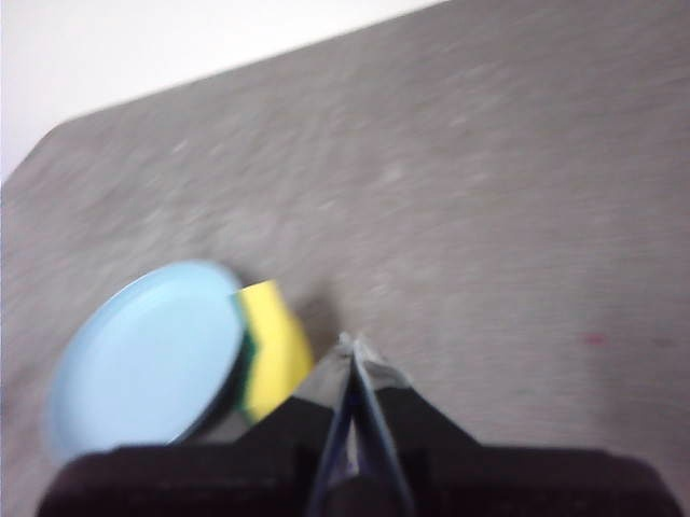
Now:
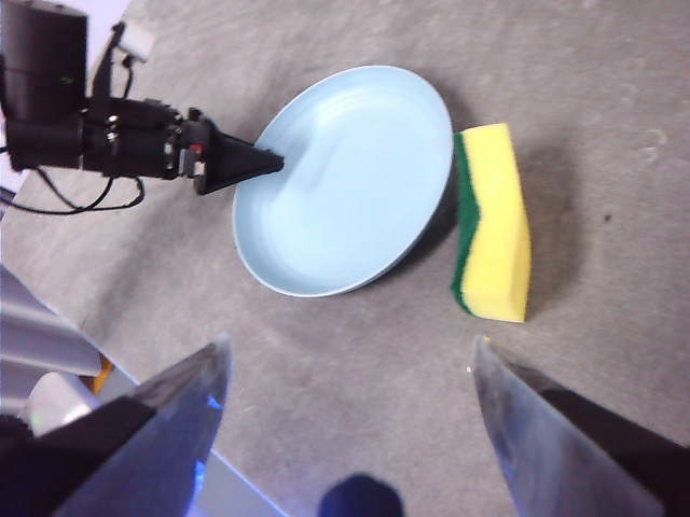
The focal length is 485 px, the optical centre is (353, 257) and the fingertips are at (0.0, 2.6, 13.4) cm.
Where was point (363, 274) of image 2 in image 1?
[175, 429]
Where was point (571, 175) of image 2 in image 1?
[331, 315]
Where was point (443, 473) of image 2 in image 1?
out of view
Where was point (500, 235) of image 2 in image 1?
[275, 358]
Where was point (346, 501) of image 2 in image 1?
out of view
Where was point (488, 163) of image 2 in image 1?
[259, 309]
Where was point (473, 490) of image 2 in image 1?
out of view
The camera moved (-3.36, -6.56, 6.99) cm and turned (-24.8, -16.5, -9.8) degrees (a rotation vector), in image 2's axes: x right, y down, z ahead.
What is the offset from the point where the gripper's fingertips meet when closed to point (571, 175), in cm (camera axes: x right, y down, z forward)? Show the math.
Match in image 1: (331, 315)
Lens distortion: small
Corrected for the turn = (331, 315) rotated by (24.8, 16.5, 9.8) degrees = (486, 106)
Shift in x = 486 - 571 = -85 px
Pixels from centre = 486 - 353 = 133 px
Depth = (focal length * move right - pixels from centre * move ahead) / shift = (485 * (-3.36) - 133 * 6.99) / (-85) = (-1629.6 - 929.67) / (-85) = -2559.27 / (-85) = 30.1 cm
Right of the camera = (x - centre x) * depth / focal length = (571 - 353) * 30.1 / 485 = 13.5 cm
Down from the camera = (y - centre y) * depth / focal length = (175 - 257) * 30.1 / 485 = -5.1 cm
From the fingertips = (right, down, depth) - fingertips = (13.5, -5.1, 30.1) - (0.0, 2.6, 13.4) = (13.5, -7.7, 16.7) cm
Would the fingertips close on that exact spot? no
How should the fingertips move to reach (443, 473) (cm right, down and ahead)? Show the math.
Match in image 1: out of view, so can't triangulate
Depth by eye: about 28.6 cm
Right of the camera = (x - centre x) * depth / focal length = (443 - 353) * 28.6 / 485 = 5.3 cm
Down from the camera = (y - centre y) * depth / focal length = (473 - 257) * 28.6 / 485 = 12.7 cm
From the fingertips = (right, down, depth) - fingertips = (5.3, 12.7, 28.6) - (0.0, 2.6, 13.4) = (5.3, 10.1, 15.2) cm
Would the fingertips close on that exact spot? no
